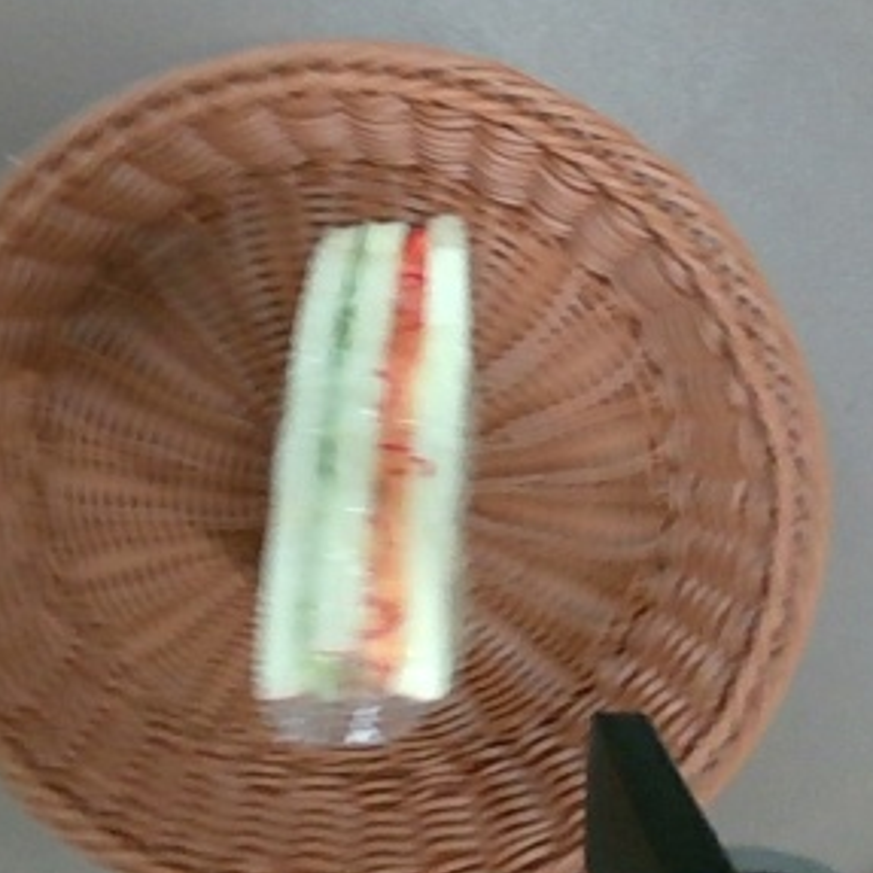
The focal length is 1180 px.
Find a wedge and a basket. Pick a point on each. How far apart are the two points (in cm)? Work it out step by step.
Wedge: at (372, 488), depth ≈ 31.4 cm
Basket: at (56, 521), depth ≈ 41.3 cm
Offset in the image plane ≈ 11.0 cm
Depth offset = 41.3 − 31.4 = 9.9 cm
Distance = √(offset in the image plane² + depth offset²) = √(11.0² + 9.9²) = 14.8 cm
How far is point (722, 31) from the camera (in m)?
0.377
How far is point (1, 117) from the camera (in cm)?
40.1
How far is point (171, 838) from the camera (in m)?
0.404
